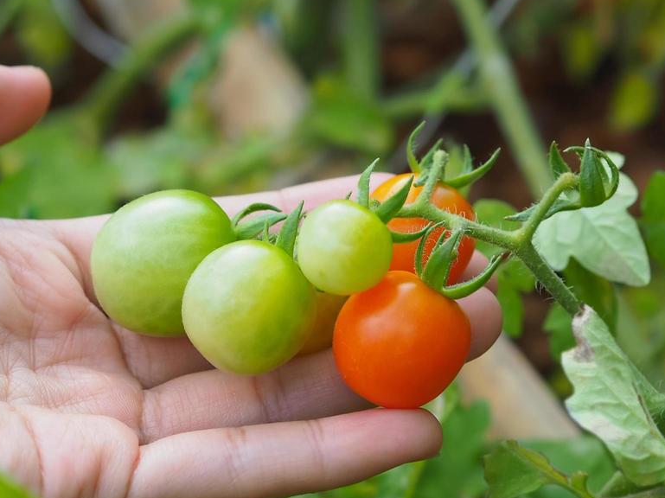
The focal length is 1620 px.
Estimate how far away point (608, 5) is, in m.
0.568
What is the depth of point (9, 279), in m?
0.370
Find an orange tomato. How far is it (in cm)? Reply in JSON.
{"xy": [418, 222], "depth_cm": 31.9}
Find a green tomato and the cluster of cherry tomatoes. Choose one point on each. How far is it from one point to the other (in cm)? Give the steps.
Green tomato: pixel (154, 258), depth ≈ 33.2 cm
Cluster of cherry tomatoes: pixel (295, 286), depth ≈ 31.5 cm
Gap in the image plane ≈ 2.9 cm
Depth gap = 33.2 − 31.5 = 1.7 cm
Straight-line distance = √(gap in the image plane² + depth gap²) = √(2.9² + 1.7²) = 3.4 cm
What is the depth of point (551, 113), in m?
0.629
